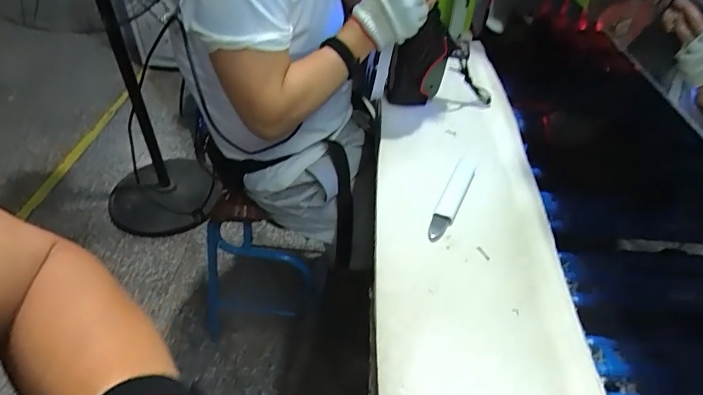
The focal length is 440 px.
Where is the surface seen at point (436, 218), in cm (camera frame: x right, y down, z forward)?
(11.5, 2.9, 59.4)

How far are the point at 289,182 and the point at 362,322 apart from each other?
1.973 ft

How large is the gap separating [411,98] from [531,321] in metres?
0.450

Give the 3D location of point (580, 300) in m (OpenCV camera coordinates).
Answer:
(0.320, 0.143, 0.609)

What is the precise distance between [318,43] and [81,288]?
527 mm

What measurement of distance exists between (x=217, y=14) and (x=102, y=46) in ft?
5.276

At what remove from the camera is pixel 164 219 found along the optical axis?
1.528 meters

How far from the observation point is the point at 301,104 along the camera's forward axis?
65.6cm

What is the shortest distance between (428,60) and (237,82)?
12.02 inches

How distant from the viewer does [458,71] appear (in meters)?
0.806

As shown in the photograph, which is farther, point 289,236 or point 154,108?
point 154,108

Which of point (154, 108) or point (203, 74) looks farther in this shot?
point (154, 108)

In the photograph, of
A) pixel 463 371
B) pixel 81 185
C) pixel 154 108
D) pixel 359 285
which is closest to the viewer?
pixel 463 371

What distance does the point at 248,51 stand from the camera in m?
0.598

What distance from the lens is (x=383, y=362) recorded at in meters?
0.445

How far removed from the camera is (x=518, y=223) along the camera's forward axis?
0.598 metres

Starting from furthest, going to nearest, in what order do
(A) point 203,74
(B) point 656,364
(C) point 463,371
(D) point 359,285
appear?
(D) point 359,285 → (A) point 203,74 → (B) point 656,364 → (C) point 463,371

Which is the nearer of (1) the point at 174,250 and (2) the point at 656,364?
(2) the point at 656,364

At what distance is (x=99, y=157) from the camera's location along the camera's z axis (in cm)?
189.9

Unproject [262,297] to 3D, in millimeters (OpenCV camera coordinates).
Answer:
(-279, 315, 1375)

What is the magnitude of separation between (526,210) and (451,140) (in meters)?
0.188

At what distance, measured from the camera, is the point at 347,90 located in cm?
77.4

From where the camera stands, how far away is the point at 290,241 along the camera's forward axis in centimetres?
149.4
